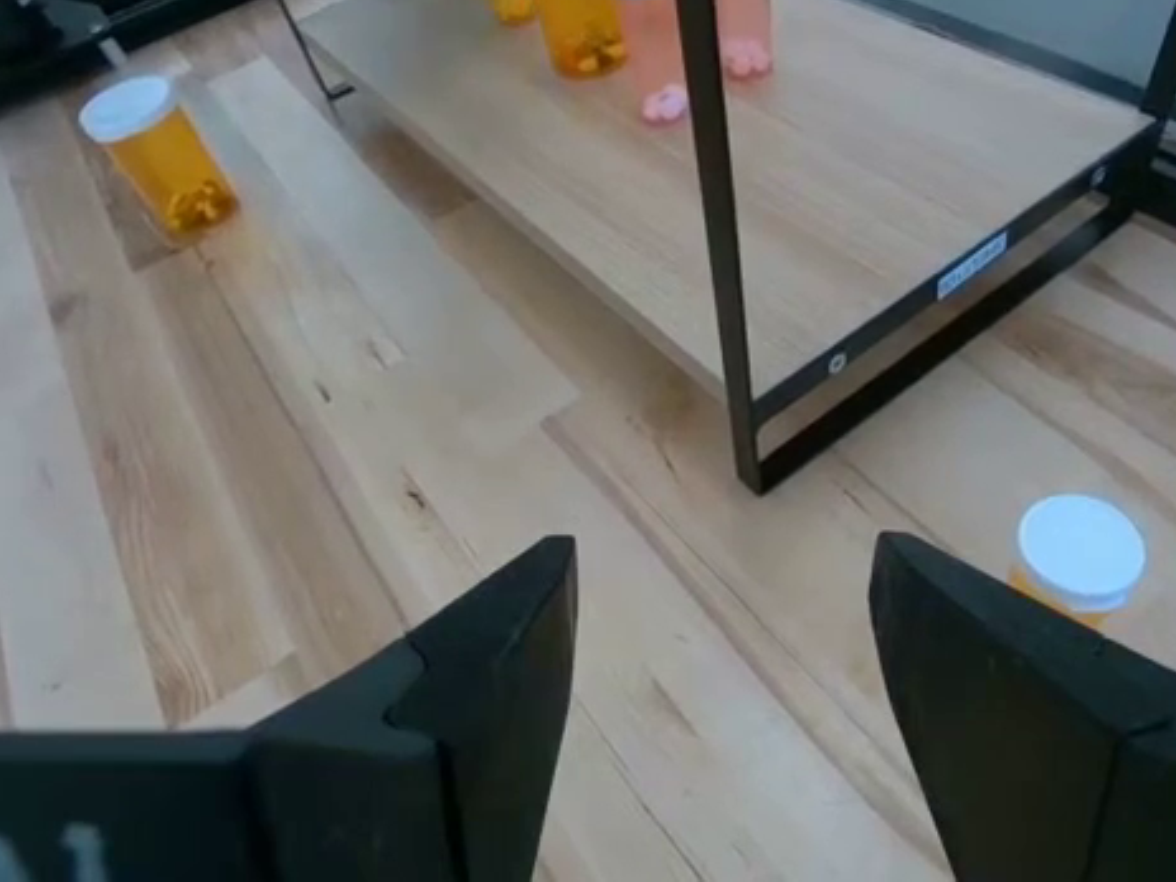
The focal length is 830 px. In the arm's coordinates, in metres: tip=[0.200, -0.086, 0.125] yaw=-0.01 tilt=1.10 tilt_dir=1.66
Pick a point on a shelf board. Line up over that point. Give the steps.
Shelf board: at (908, 138)
Going straight down, the gripper lands at: (790, 853)
Error right in the picture ≈ 0.073 m
Error up in the picture ≈ 0.234 m
Picture right, in the arm's axes = (cos(yaw), sin(yaw)) = (cos(-0.01), sin(-0.01)) = (1.000, -0.010)
Picture up, in the arm's axes = (-sin(yaw), cos(yaw)) = (0.010, 1.000)
Move = error right × picture right + error up × picture up = 0.073 × (1.000, -0.010) + 0.234 × (0.010, 1.000) = (0.075, 0.233) m
Target = tip + move = (0.200, -0.086) + (0.075, 0.233) = (0.275, 0.147) m
Distance to move = √(0.075² + 0.233²) = 0.245 m
Lined up before the move (within 0.02 m)? 0.245 ≥ 0.02, so no
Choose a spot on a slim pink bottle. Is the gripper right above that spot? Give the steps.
Slim pink bottle: at (637, 24)
Going straight down, the gripper lands at: (790, 853)
Error right in the picture ≈ -0.025 m
Error up in the picture ≈ 0.271 m
Picture right, in the arm's axes = (cos(yaw), sin(yaw)) = (cos(-0.01), sin(-0.01)) = (1.000, -0.010)
Picture up, in the arm's axes = (-sin(yaw), cos(yaw)) = (0.010, 1.000)
Move = error right × picture right + error up × picture up = -0.025 × (1.000, -0.010) + 0.271 × (0.010, 1.000) = (-0.022, 0.271) m
Target = tip + move = (0.200, -0.086) + (-0.022, 0.271) = (0.178, 0.185) m
Distance to move = √((-0.022)² + 0.271²) = 0.272 m
Lined up (within 0.02 m)? 0.272 ≥ 0.02, so no
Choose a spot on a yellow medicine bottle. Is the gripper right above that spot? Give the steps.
Yellow medicine bottle: at (130, 120)
Going straight down, the gripper lands at: (790, 853)
Error right in the picture ≈ -0.276 m
Error up in the picture ≈ 0.309 m
Picture right, in the arm's axes = (cos(yaw), sin(yaw)) = (cos(-0.01), sin(-0.01)) = (1.000, -0.010)
Picture up, in the arm's axes = (-sin(yaw), cos(yaw)) = (0.010, 1.000)
Move = error right × picture right + error up × picture up = -0.276 × (1.000, -0.010) + 0.309 × (0.010, 1.000) = (-0.273, 0.312) m
Target = tip + move = (0.200, -0.086) + (-0.273, 0.312) = (-0.073, 0.226) m
Distance to move = √((-0.273)² + 0.312²) = 0.415 m
Lined up (within 0.02 m)? 0.415 ≥ 0.02, so no
